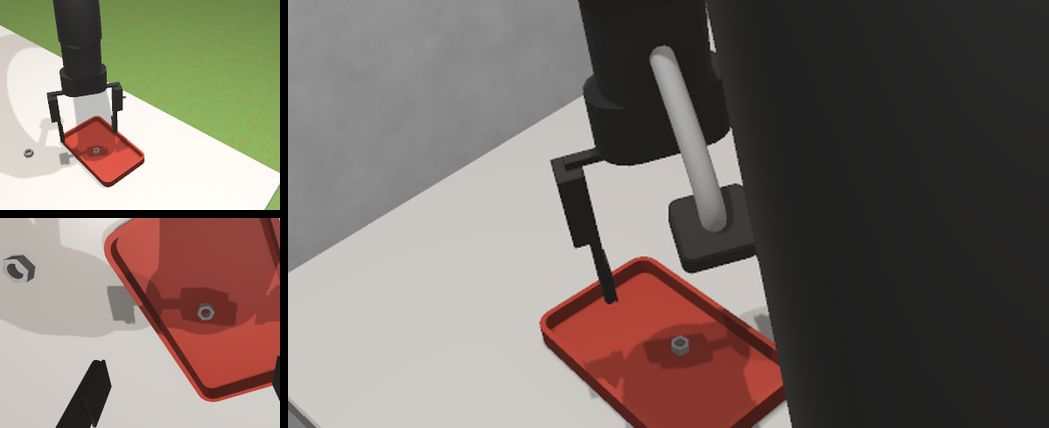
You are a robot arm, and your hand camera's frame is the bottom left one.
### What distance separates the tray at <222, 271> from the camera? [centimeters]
17.9 centimeters, roughly.

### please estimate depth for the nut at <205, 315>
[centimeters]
Approximately 20.0 centimeters.

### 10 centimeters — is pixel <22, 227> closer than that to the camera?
no

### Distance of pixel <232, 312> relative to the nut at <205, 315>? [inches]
My estimate is 0.9 inches.

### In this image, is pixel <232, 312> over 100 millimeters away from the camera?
yes

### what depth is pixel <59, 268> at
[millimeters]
Its depth is about 212 millimeters.

